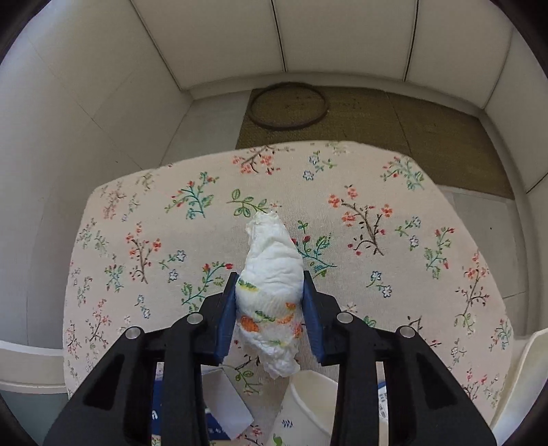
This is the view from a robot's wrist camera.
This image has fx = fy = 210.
[INFO] distance between the surface at (166, 182) and the surface at (378, 161): 209mm
[INFO] distance between the surface at (326, 253) and the surface at (98, 307): 254mm
[INFO] distance between the surface at (240, 262) and the surface at (331, 153): 124mm
[INFO] camera depth of the surface at (240, 262): 157mm
